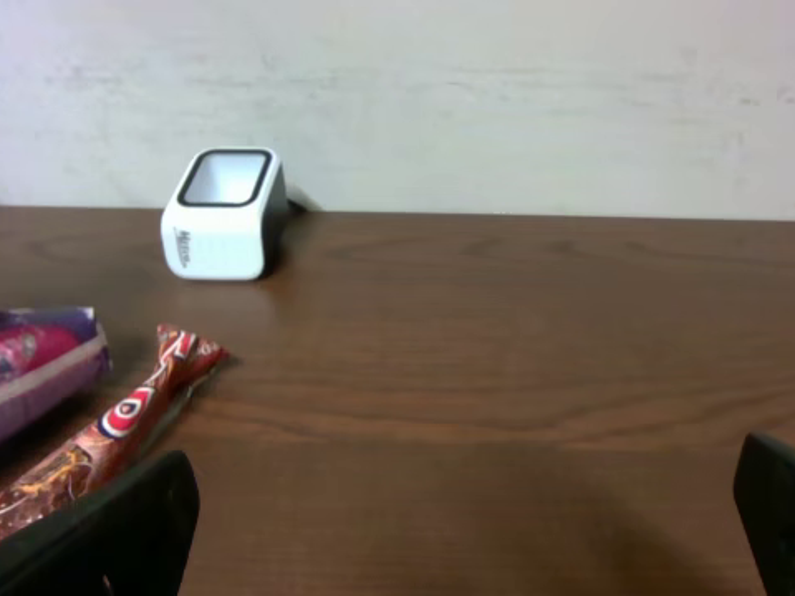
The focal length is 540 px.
Looking at the image, how far left or right of the fingertips is the purple-red packet at (15, 358)? (in m) Use signs: + is right. Answer: -0.236
How far would my fingertips travel in a straight line to get to the red snack packet at (96, 454)? (in m) Answer: 0.254
Determine if the end effector, advanced 0.08 m along its pointing direction, would still be short of the purple-red packet at (15, 358). Answer: Yes
